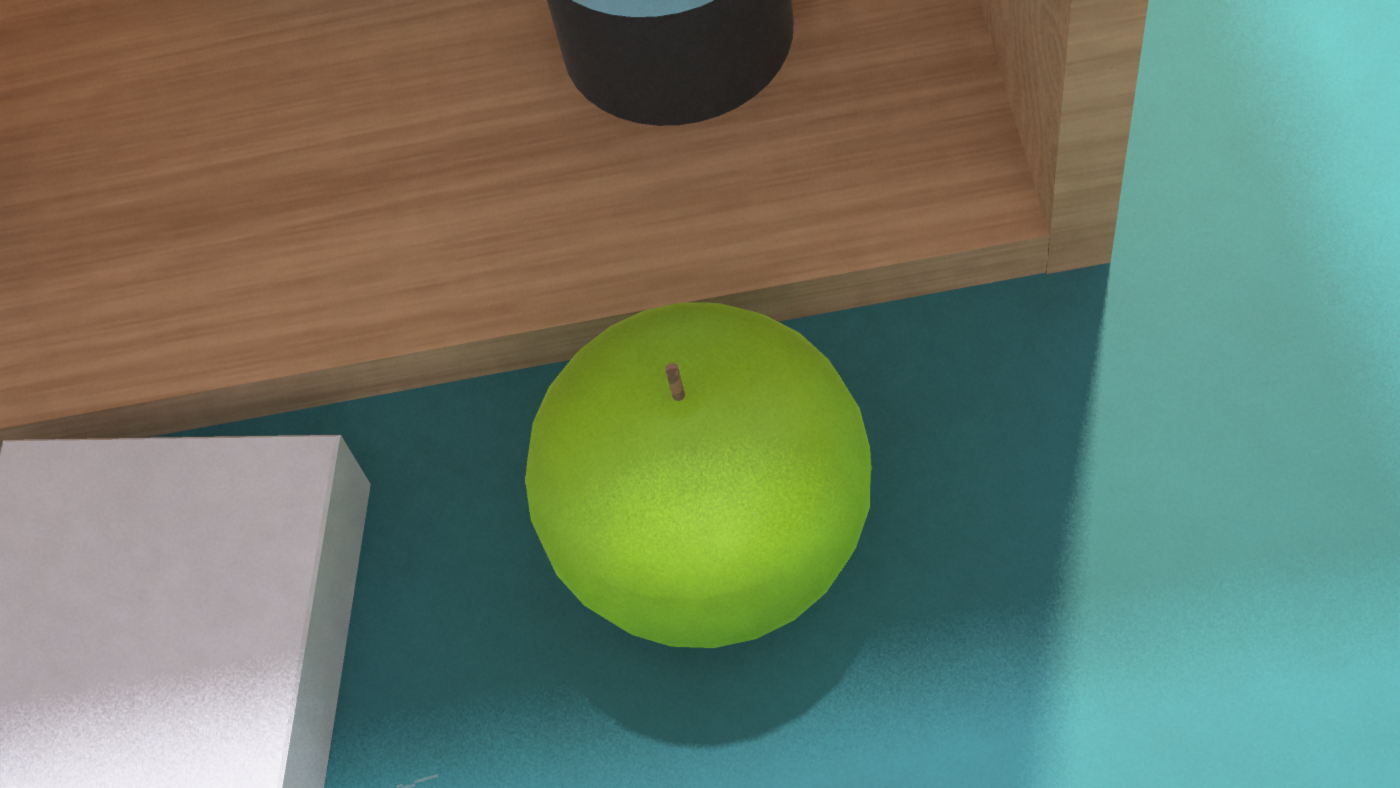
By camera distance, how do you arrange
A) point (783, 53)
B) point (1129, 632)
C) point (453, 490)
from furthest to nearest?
point (783, 53) → point (453, 490) → point (1129, 632)

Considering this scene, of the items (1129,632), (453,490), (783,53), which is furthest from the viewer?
(783,53)

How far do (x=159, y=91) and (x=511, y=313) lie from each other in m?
0.124

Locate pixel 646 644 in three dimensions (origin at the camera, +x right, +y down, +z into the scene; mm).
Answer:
(-12, 55, 392)

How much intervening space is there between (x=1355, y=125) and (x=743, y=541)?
0.204 m

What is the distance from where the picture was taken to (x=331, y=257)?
43.5 centimetres

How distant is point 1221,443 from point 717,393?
126mm

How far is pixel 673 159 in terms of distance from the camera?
1.436 ft

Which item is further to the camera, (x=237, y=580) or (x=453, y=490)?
(x=453, y=490)

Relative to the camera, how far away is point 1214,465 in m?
0.397

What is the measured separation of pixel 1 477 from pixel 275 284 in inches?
3.04

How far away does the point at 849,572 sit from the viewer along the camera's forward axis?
39.5cm

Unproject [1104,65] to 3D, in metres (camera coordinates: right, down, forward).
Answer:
(0.082, -0.067, 0.363)

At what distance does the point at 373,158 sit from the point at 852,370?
133 mm

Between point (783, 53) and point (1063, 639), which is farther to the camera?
point (783, 53)

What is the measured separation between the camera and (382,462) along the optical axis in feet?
1.387

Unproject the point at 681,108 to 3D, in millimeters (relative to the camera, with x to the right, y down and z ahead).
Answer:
(-5, -70, 437)

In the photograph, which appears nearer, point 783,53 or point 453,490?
point 453,490

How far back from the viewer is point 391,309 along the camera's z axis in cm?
42.5

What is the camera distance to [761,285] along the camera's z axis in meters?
0.416

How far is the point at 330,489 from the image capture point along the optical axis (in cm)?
39.1

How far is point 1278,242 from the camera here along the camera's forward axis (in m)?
0.424

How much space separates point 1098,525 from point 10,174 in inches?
11.30
